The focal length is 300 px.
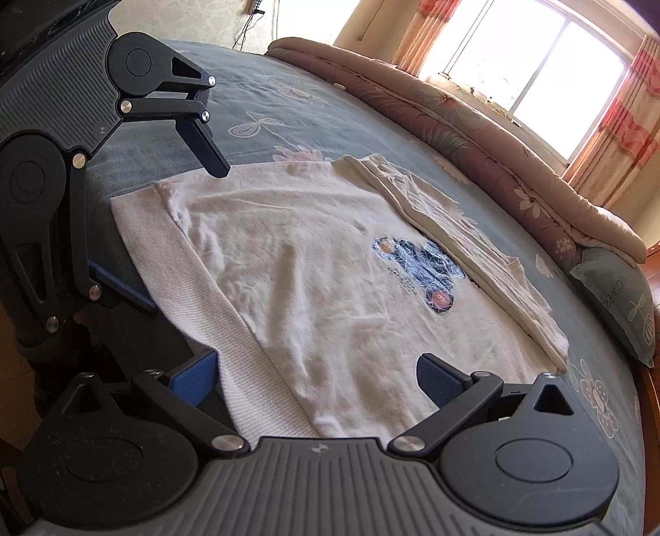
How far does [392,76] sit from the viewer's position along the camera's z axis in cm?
97.8

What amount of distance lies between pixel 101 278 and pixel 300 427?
12.8 centimetres

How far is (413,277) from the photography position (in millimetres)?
297

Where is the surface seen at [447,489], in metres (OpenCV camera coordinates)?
(0.023, 0.037, 0.042)

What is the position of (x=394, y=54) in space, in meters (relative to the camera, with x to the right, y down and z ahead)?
(0.685, -2.083, 2.167)

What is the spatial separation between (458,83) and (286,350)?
289.7 centimetres

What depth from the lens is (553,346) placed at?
0.306 metres

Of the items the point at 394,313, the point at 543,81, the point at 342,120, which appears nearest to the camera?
the point at 394,313

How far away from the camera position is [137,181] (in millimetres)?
236

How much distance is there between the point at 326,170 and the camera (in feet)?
1.270

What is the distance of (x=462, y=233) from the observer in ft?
1.450

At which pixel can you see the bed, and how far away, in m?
(264,103), 0.510 m

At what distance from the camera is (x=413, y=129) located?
966mm

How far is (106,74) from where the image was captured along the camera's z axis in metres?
0.097

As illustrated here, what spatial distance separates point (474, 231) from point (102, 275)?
533mm

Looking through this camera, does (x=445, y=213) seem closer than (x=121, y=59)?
No

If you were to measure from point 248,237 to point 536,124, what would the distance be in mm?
2747

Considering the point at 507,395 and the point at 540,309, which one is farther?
the point at 540,309
